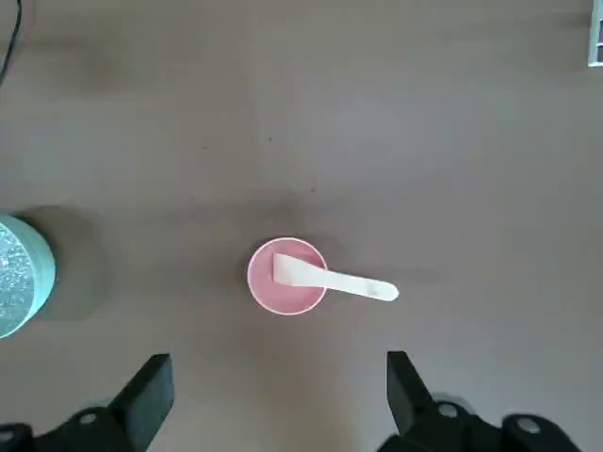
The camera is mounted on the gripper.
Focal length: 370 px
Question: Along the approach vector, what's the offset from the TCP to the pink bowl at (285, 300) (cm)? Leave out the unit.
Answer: 40.2

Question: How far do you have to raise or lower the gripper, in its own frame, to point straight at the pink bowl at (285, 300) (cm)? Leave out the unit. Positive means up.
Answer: -10.7

